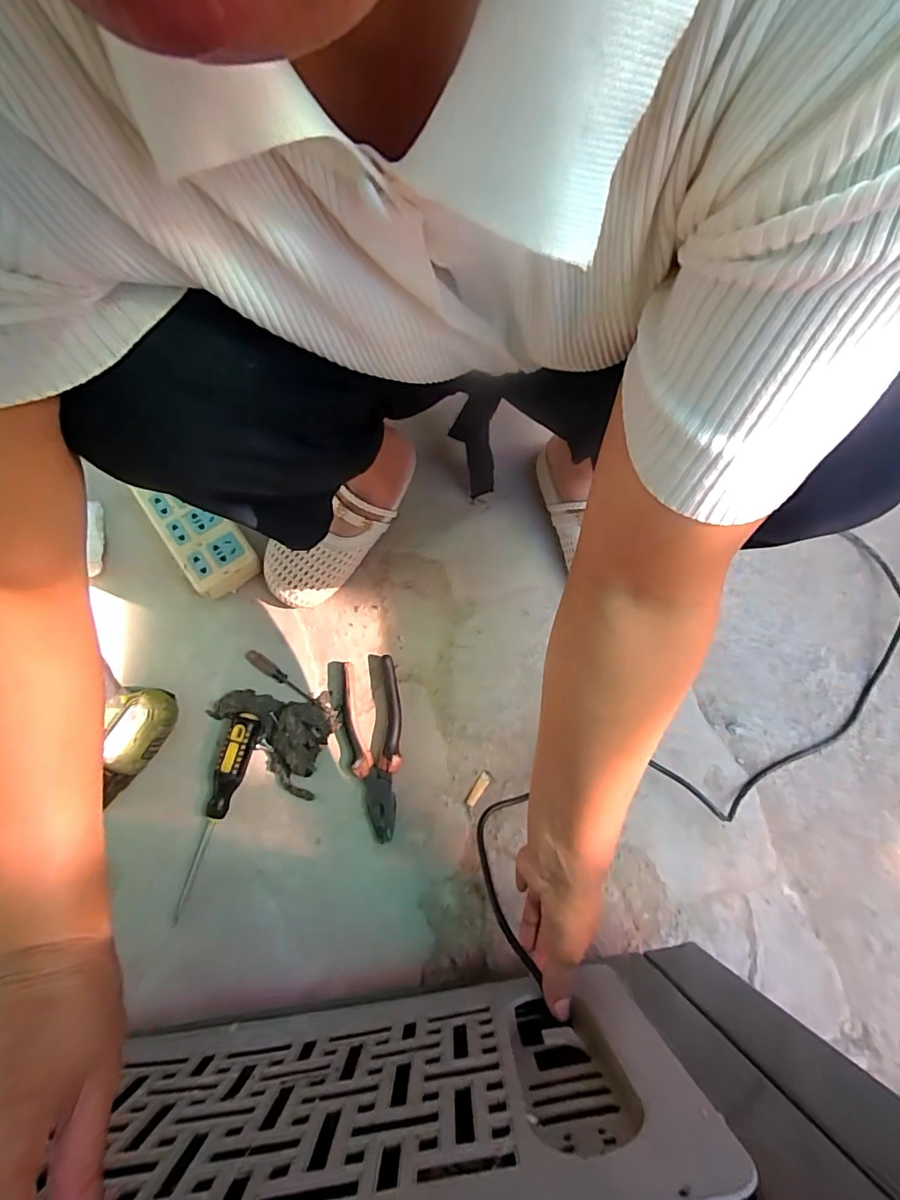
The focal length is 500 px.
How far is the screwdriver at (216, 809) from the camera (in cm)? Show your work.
Opposite edges: (240, 713), (177, 923)
Real size parallel to the image plane ≈ 22.8 cm
Size in pixels = √((240 − 177)² + (923 − 713)²) = 219 px
Depth = focal length × real size / size in pixels = 500 × 22.8 / 219 = 52.1 cm
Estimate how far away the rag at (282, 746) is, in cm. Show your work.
Opposite edges: (208, 710), (327, 744)
Real size parallel to the image plane ≈ 13.7 cm
Size in pixels = √((327 − 208)² + (744 − 710)²) = 124 px
Depth = focal length × real size / size in pixels = 500 × 13.7 / 124 = 55.2 cm
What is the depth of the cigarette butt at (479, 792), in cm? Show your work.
Opposite edges: (489, 772), (466, 807)
Real size parallel to the image plane ≈ 4.6 cm
Size in pixels = √((489 − 466)² + (807 − 772)²) = 42 px
Depth = focal length × real size / size in pixels = 500 × 4.6 / 42 = 54.8 cm
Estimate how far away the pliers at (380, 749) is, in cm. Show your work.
Opposite edges: (387, 654), (376, 841)
Real size parallel to the image plane ≈ 20.7 cm
Size in pixels = √((387 − 376)² + (841 − 654)²) = 187 px
Depth = focal length × real size / size in pixels = 500 × 20.7 / 187 = 55.3 cm
